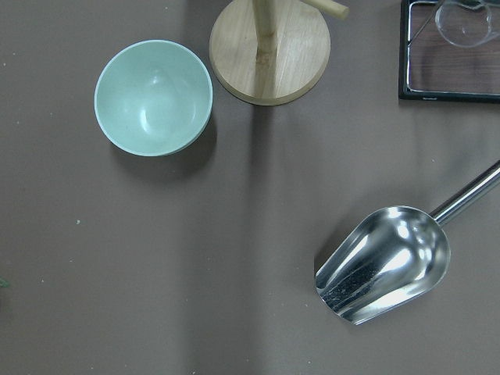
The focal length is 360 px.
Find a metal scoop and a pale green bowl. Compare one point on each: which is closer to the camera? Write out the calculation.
Metal scoop: pixel (393, 258), depth ≈ 39.7 cm
Pale green bowl: pixel (153, 89), depth ≈ 45.0 cm
Compare the depths: 39.7 < 45.0
Closer: metal scoop
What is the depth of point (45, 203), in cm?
45.6
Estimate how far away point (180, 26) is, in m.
0.47
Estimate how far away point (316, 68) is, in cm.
43.9
